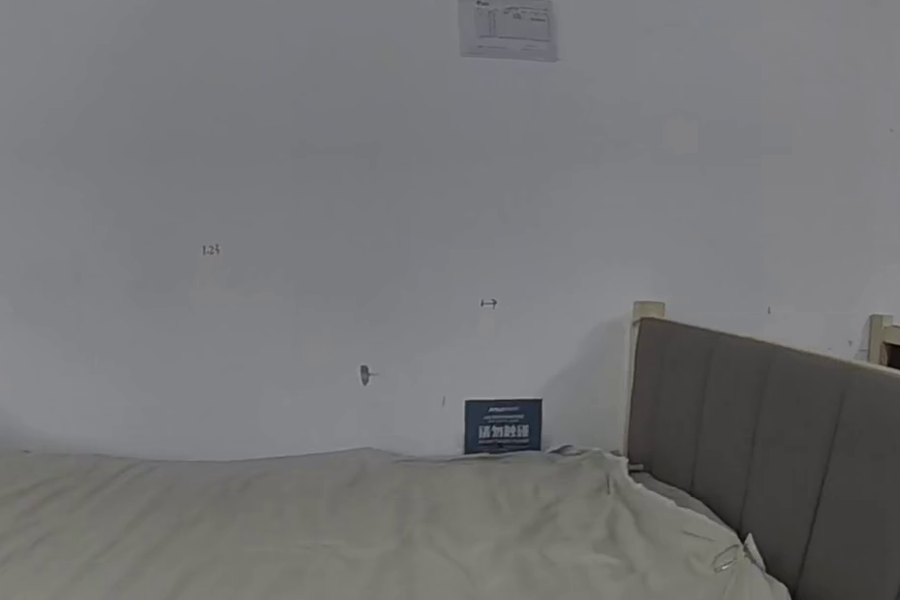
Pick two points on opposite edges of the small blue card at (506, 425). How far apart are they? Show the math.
Actual span ≈ 17.6 cm
Opposite edges: (465, 427), (540, 425)
Span in the image = √((540 − 465)² + (427 − 425)²) = 75 px
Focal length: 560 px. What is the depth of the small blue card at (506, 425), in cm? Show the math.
Distance = focal length × actual span ÷ span in the image = 560 × 17.6 ÷ 75 = 131.4 cm
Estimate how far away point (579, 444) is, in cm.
124.5
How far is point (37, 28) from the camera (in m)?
1.064
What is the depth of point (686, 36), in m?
1.066
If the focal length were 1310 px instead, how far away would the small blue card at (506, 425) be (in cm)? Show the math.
Distance = focal length × actual span ÷ span in the image = 1310 × 17.6 ÷ 75 = 307.4 cm
